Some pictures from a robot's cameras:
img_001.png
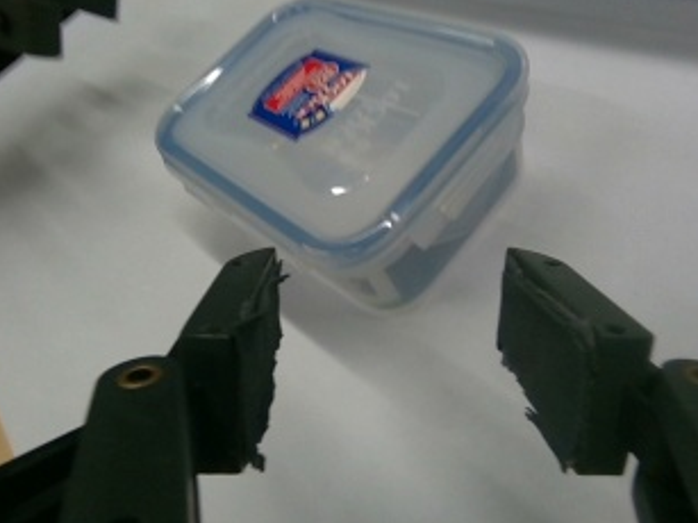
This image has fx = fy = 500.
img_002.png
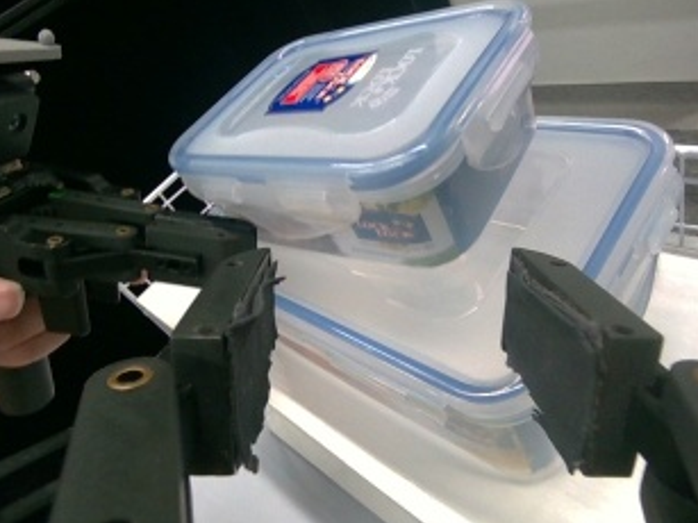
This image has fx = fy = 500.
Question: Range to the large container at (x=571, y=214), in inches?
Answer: 6.4 inches

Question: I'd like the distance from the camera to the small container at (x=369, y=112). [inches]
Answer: 5.9 inches

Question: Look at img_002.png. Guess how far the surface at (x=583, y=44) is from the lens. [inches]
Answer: 60.0 inches

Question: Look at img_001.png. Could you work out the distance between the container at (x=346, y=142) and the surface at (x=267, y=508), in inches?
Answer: 4.6 inches

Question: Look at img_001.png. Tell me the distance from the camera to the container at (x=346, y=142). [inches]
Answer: 5.9 inches

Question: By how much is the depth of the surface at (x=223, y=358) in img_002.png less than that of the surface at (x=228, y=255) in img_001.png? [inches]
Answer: 5.9 inches

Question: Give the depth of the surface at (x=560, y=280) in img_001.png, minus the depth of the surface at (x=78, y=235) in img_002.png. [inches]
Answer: -3.6 inches

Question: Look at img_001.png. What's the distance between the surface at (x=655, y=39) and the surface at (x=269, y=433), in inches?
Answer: 8.2 inches

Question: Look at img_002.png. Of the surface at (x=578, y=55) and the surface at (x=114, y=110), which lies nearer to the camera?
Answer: the surface at (x=114, y=110)

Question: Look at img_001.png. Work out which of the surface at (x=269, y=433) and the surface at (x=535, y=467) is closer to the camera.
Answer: the surface at (x=535, y=467)

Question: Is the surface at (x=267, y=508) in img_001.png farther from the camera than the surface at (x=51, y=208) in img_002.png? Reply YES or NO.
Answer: NO

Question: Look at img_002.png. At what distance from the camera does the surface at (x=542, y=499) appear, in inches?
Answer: 6.7 inches

